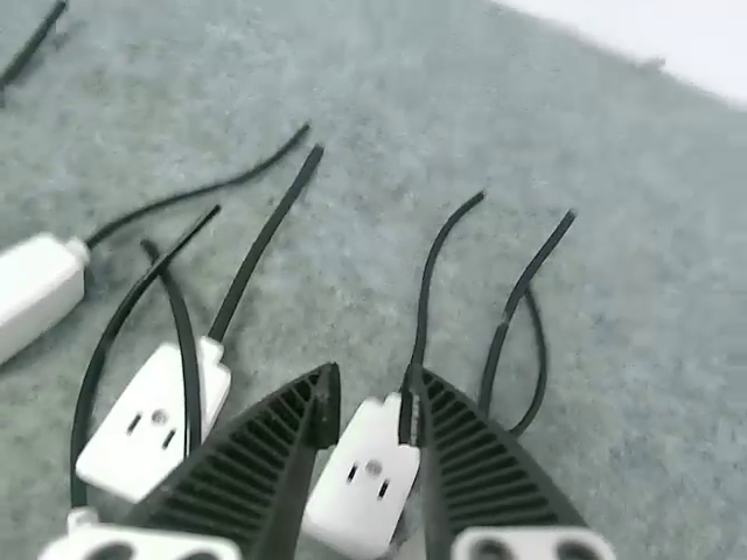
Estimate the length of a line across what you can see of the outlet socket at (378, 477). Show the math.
Actual span ≈ 3.1 cm
Edges: (332, 454), (409, 493)
Span in pixels = √((409 - 332)² + (493 - 454)²) = 86 px
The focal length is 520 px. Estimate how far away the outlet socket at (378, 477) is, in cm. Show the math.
Depth = focal length · actual span / span in pixels = 520 · 3.1 / 86 = 18.7 cm
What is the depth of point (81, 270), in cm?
19.0
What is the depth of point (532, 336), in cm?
25.8
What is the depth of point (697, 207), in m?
0.352
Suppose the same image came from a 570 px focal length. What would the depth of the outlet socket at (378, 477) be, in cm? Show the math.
Depth = focal length · actual span / span in pixels = 570 · 3.1 / 86 = 20.5 cm
